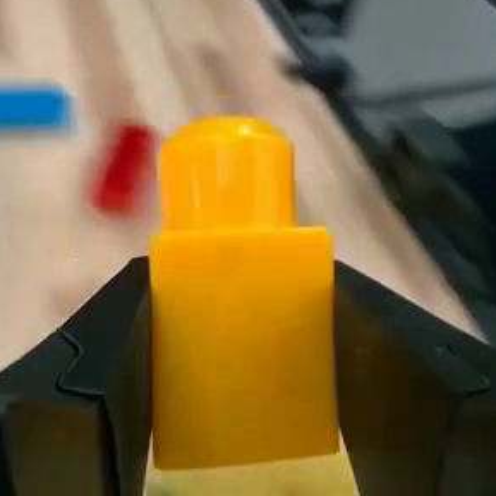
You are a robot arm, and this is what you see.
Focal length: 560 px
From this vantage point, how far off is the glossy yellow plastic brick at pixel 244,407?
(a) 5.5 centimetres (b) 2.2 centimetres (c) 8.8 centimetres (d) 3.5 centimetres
c
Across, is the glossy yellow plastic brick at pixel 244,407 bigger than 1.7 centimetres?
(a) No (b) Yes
b
